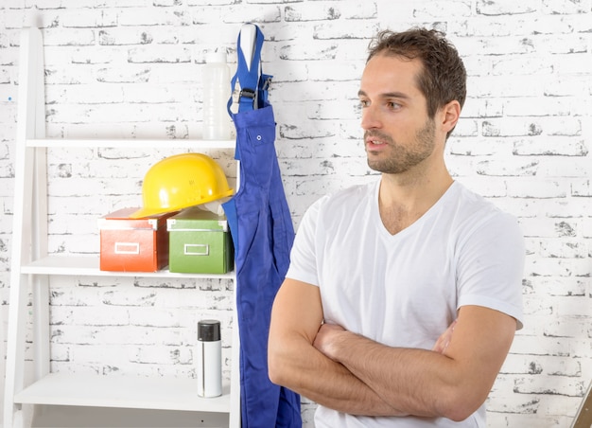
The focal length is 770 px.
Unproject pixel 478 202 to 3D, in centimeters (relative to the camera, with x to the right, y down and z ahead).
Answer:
(43, -3, 185)

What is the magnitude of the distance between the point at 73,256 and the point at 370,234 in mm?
1841

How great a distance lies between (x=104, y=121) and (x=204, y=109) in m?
0.47

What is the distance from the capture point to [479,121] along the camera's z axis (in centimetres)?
307

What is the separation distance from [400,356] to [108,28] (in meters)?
2.11

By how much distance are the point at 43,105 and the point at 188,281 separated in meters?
0.96

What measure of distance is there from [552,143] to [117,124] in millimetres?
1774

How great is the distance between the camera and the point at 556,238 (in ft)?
10.1

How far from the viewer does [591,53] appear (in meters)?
2.99

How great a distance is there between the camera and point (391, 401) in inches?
67.1

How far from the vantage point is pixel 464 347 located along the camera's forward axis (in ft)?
5.49

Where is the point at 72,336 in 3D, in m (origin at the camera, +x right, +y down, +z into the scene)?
(-0.97, 0.53, 3.35)

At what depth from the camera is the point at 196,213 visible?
120 inches

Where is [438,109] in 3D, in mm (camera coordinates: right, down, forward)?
(358, -263, 1944)

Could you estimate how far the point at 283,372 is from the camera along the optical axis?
1.88 meters

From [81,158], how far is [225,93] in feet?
2.30

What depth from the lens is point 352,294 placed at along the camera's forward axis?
1853mm

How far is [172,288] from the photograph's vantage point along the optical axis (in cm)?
330
